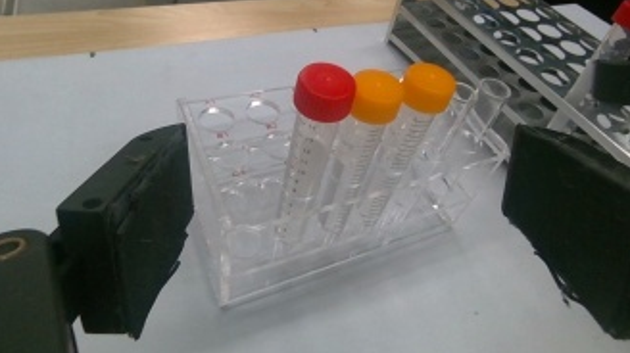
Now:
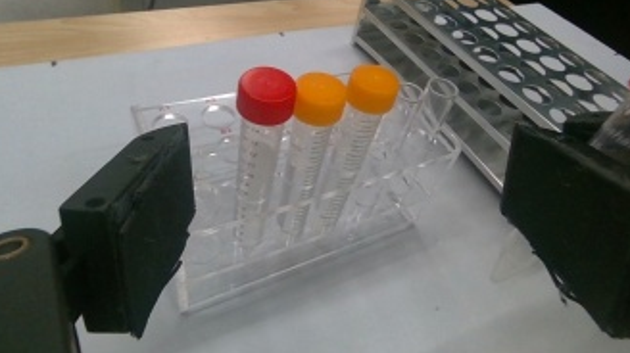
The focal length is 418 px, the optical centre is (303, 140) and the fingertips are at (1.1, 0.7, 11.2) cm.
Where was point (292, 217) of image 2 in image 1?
[335, 215]
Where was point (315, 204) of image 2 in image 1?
[358, 203]
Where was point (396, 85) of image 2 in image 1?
[452, 85]
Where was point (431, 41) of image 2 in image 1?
[469, 40]
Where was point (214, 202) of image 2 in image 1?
[261, 197]
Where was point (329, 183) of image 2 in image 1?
[375, 182]
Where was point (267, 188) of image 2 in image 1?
[316, 186]
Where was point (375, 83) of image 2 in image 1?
[431, 82]
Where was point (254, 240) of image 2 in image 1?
[296, 237]
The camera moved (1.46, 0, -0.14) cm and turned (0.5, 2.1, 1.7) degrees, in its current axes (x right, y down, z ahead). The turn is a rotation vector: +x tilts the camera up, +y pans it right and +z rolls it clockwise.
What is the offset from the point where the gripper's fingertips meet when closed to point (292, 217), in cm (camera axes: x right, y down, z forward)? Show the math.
Match in image 1: (335, 215)
Lens distortion: small
With the camera's turn undone = (335, 215) rotated by (-0.5, -2.1, -1.7) degrees = (322, 218)
Parallax in x = 322 − 292 = 30 px
Pixels from centre = 322 − 303 = 19 px
Depth = (focal length × move right − pixels from centre × move ahead) / parallax = (418 × 1.46 − 19 × (-0.14)) / 30 = (610.28 − (-2.66)) / 30 = 612.94 / 30 = 20.4 cm
Right of the camera = (x − centre x) × depth / focal length = (292 − 303) × 20.4 / 418 = -0.5 cm
Down from the camera = (y − centre y) × depth / focal length = (217 − 140) × 20.4 / 418 = 3.8 cm
Offset = (right, down, depth) − fingertips = (-0.5, 3.8, 20.4) − (1.1, 0.7, 11.2) = (-1.6, 3.1, 9.2) cm
Would closing now pinch that exact spot? no
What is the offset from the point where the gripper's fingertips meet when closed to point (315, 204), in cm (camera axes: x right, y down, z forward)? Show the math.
Match in image 1: (358, 203)
Lens distortion: small
With the camera's turn undone = (358, 203) rotated by (-0.5, -2.1, -1.7) degrees = (344, 205)
Parallax in x = 344 − 315 = 29 px
Pixels from centre = 344 − 303 = 41 px
Depth = (focal length × move right − pixels from centre × move ahead) / parallax = (418 × 1.46 − 41 × (-0.14)) / 29 = (610.28 − (-5.74)) / 29 = 616.02 / 29 = 21.2 cm
Right of the camera = (x − centre x) × depth / focal length = (315 − 303) × 21.2 / 418 = 0.6 cm
Down from the camera = (y − centre y) × depth / focal length = (204 − 140) × 21.2 / 418 = 3.2 cm
Offset = (right, down, depth) − fingertips = (0.6, 3.2, 21.2) − (1.1, 0.7, 11.2) = (-0.5, 2.5, 10.0) cm
Would closing now pinch that exact spot? no
